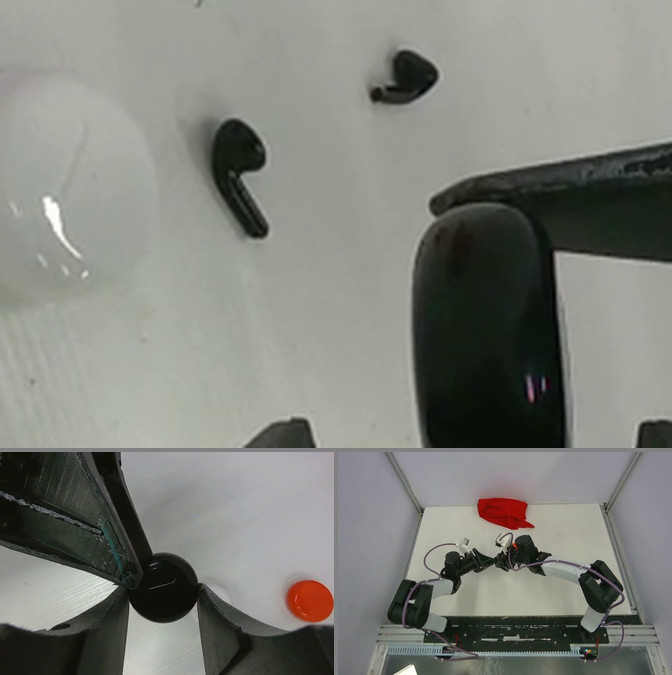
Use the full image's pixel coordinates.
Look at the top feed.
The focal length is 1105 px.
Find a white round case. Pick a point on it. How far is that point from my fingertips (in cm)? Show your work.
Where the fingertips would meet: pixel (471, 438), depth ≈ 14.9 cm
White round case: pixel (49, 181), depth ≈ 21.6 cm
Forward = object depth - fingertip depth = 21.6 - 14.9 = 6.7 cm
Right of the fingertips ≈ -8.4 cm
Down from the fingertips ≈ -4.2 cm
Total distance = √(forward² + right² + down²) = √(6.7² + (-8.4)² + (-4.2)²) = 11.5 cm
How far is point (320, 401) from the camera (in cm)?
32.1
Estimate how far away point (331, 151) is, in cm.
34.1
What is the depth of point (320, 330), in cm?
32.5
